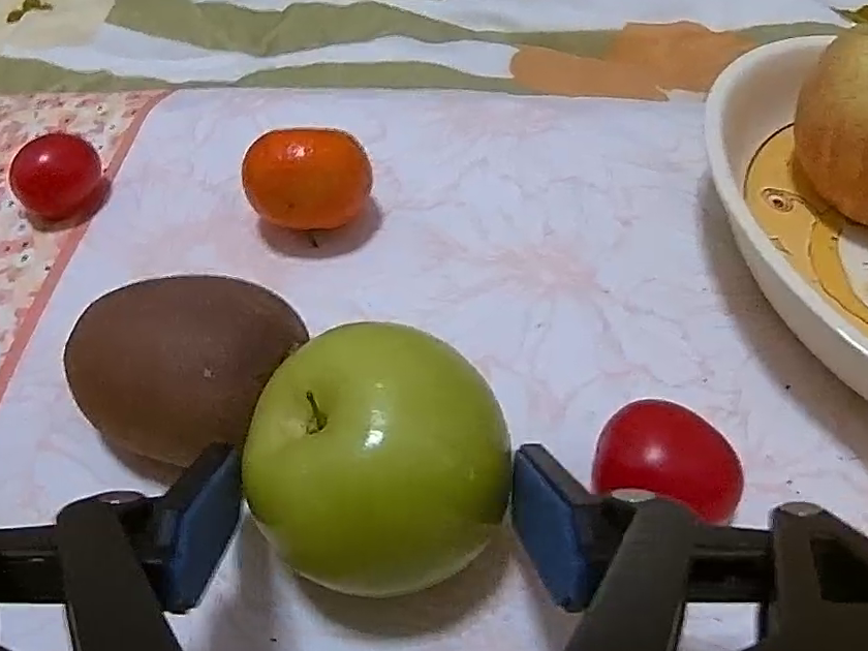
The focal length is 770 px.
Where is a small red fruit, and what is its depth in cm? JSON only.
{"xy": [663, 457], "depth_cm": 15.3}
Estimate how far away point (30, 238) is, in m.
0.254
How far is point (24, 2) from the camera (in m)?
0.817
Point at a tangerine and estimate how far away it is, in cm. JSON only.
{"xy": [305, 175], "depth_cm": 22.4}
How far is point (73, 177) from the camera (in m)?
0.251
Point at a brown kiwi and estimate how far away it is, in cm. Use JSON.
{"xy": [181, 368], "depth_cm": 16.7}
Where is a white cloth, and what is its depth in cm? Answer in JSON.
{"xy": [565, 282], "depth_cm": 22.0}
